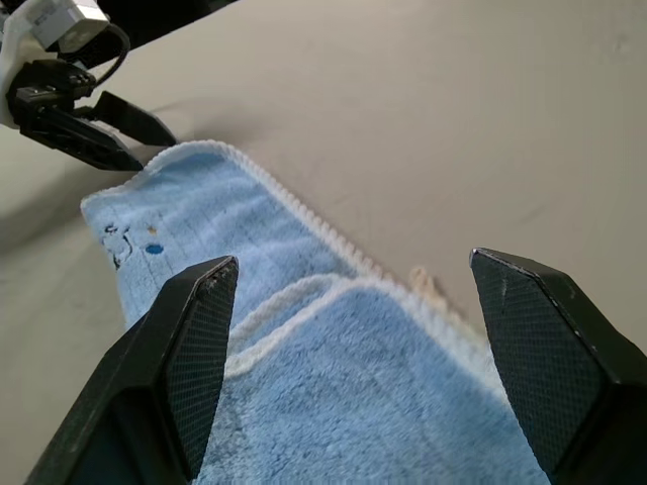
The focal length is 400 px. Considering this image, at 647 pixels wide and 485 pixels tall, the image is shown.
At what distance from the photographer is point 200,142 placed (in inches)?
11.59

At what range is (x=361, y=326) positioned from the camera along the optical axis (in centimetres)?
16.4

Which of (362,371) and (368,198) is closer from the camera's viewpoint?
(362,371)

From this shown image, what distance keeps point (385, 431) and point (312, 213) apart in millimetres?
137

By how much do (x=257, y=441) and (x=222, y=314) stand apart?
2.97 inches

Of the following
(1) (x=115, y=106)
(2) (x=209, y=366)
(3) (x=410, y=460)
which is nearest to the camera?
(2) (x=209, y=366)

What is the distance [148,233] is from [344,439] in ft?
0.591

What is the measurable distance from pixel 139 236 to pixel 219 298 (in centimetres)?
18.8

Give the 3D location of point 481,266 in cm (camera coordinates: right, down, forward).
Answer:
(4.0, 0.6, 9.8)

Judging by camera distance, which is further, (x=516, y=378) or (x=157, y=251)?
(x=157, y=251)

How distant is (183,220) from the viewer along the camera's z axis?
0.847ft

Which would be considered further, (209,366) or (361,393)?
(361,393)

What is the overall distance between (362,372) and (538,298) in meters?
0.092

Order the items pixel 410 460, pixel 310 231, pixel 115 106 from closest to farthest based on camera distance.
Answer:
pixel 410 460, pixel 310 231, pixel 115 106

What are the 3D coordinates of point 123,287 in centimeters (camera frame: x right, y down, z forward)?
(-11.1, 2.6, 22.7)

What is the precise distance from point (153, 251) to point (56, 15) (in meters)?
0.177

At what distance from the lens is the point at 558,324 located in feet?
0.221

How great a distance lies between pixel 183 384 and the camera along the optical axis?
65mm

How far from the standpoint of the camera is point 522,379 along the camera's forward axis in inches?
3.07

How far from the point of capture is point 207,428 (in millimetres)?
77

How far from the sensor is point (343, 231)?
233 millimetres

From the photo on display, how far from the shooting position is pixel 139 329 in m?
0.067

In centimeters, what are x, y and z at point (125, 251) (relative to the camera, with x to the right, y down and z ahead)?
(-11.9, 0.5, 24.4)
